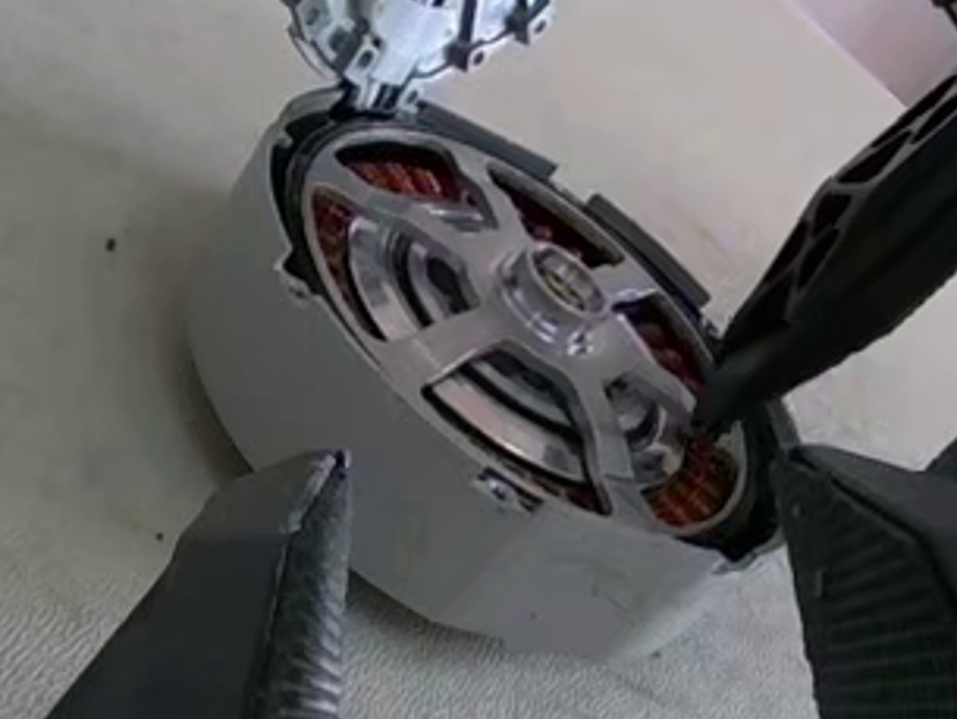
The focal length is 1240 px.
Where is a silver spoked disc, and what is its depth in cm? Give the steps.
Position in the image: (503, 309)
Opposite edges: (317, 151), (732, 507)
Size in pixels = sqrt((732 - 317)^2 + (507 - 151)^2) = 547 px
Real size: about 7.9 cm
Distance = focal length * real size / size in pixels = 1240 * 7.9 / 547 = 17.9 cm
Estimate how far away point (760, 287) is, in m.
0.187
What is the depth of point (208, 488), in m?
0.161
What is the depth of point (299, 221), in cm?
16.5
